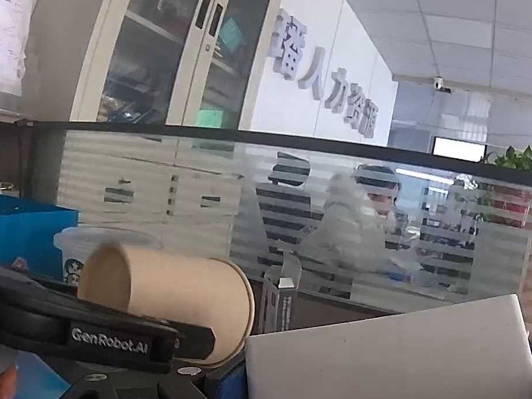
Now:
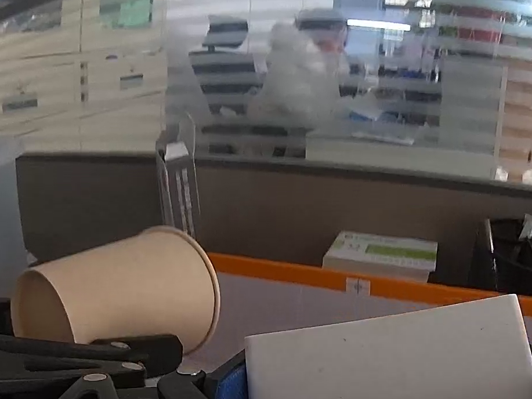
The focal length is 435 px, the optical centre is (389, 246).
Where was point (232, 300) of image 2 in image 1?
hidden
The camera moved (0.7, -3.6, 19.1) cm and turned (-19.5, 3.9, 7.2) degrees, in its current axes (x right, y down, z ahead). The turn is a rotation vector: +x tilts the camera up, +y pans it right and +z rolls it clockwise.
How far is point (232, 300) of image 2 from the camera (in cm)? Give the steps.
Match in image 1: hidden, so can't triangulate
Estimated depth ≈ 27.6 cm
